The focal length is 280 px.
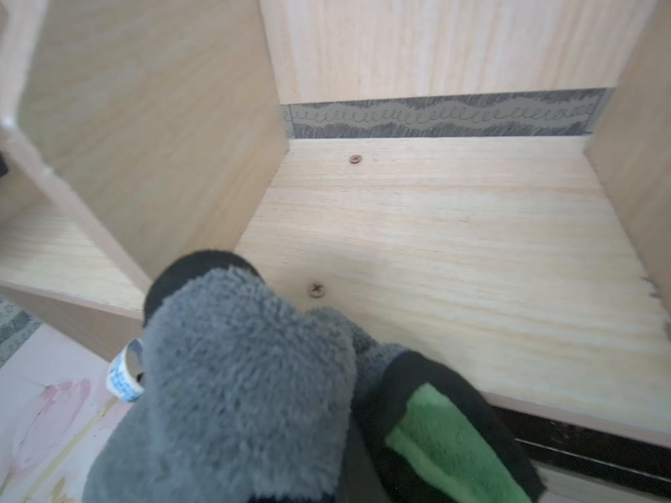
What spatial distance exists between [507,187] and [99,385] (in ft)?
1.71

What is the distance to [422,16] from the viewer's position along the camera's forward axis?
0.15m

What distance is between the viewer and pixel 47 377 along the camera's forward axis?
38.8 cm

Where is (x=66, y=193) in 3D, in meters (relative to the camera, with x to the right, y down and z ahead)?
(-0.076, -0.015, 0.073)

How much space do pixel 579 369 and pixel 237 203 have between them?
0.16 meters

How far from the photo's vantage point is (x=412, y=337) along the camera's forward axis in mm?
116

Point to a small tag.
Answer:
(125, 376)

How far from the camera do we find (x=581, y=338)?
0.11 m

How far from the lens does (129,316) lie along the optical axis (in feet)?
0.45

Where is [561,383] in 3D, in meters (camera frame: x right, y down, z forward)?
(0.075, 0.042, 0.101)

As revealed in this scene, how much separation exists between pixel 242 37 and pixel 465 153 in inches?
5.86

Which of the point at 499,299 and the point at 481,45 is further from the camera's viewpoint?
the point at 481,45

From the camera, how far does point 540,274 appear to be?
0.425 ft

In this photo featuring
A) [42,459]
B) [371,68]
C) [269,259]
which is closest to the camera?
[269,259]

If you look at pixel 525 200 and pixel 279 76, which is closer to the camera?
pixel 525 200

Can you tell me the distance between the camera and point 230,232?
15.3 centimetres

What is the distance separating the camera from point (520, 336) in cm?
11.3

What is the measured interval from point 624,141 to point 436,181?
84 millimetres
